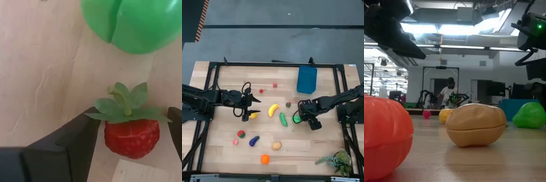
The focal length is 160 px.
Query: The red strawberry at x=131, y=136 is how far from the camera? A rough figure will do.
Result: 9cm
